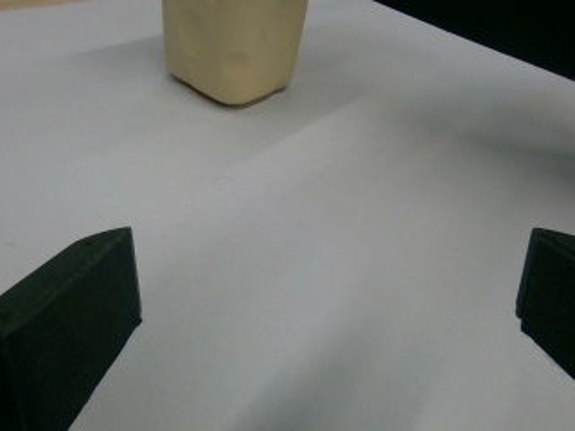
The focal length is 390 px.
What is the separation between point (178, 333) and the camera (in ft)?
0.541

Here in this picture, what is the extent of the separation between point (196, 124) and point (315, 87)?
4.89 inches

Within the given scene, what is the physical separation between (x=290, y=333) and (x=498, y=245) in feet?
0.495

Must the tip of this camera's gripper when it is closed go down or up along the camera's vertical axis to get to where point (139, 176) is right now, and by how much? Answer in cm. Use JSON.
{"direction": "up", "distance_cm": 3.0}

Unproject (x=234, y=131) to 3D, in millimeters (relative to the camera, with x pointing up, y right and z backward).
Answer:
(59, -37, -274)

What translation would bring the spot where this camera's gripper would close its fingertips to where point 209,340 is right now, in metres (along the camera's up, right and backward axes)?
(-0.045, -0.044, -0.052)

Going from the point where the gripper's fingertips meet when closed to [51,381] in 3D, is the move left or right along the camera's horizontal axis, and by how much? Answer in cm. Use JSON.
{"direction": "left", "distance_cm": 4.5}

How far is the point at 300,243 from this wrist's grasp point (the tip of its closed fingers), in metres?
0.099

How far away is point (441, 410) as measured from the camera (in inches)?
6.35

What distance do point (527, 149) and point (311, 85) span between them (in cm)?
19.7

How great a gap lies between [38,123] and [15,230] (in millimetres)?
91

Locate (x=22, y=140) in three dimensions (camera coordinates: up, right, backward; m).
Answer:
(0.044, -0.156, -0.230)

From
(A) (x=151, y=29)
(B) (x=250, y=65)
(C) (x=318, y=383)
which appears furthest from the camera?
(A) (x=151, y=29)

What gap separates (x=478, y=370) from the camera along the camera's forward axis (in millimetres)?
177

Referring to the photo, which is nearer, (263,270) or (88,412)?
(88,412)

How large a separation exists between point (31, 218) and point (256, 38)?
170 millimetres

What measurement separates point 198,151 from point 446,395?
193mm

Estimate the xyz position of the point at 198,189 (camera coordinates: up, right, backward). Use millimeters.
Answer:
(15, -52, -228)

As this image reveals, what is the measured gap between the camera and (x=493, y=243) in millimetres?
241

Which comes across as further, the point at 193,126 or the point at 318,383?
the point at 193,126

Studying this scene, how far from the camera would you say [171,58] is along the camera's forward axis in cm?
29.4

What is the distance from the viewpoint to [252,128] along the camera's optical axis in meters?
0.281

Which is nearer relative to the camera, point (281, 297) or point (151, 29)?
point (281, 297)

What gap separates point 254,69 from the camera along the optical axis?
0.891 ft

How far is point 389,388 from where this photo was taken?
164 millimetres

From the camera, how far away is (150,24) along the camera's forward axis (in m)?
0.370

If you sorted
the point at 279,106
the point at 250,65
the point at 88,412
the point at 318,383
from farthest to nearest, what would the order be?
the point at 279,106
the point at 250,65
the point at 318,383
the point at 88,412
